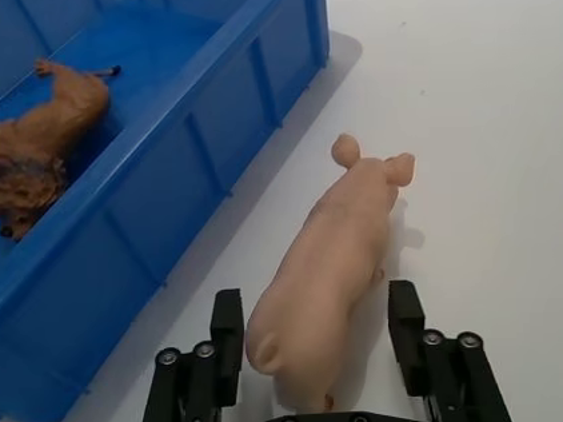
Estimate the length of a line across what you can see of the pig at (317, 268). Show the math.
Physical size ~ 2.9 cm
Edges: (285, 256), (370, 289)
Size in the image = sqrt((370 - 285)**2 + (289 - 256)**2) = 91 px
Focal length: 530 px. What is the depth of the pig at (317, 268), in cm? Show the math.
Distance = focal length * physical size / size in the image = 530 * 2.9 / 91 = 16.9 cm
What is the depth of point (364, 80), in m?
0.275
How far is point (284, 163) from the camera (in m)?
0.247
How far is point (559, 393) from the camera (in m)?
0.171
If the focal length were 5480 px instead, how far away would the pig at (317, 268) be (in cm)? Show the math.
Distance = focal length * physical size / size in the image = 5480 * 2.9 / 91 = 174.6 cm
